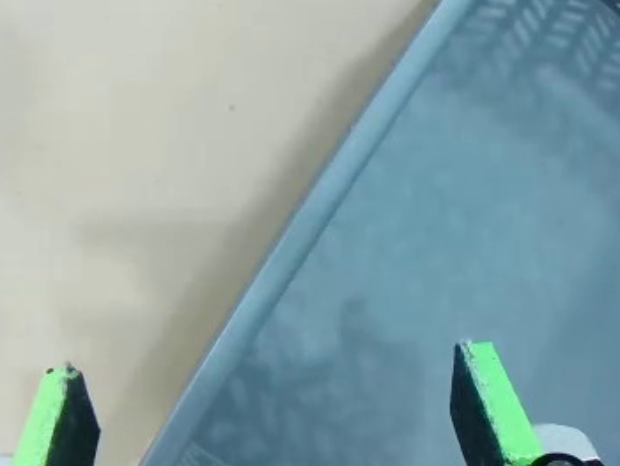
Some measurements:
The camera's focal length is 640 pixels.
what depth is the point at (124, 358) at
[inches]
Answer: Approximately 9.2 inches.
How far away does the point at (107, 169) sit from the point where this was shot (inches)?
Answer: Approximately 9.4 inches.
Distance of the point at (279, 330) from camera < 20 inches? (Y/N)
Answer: Y.
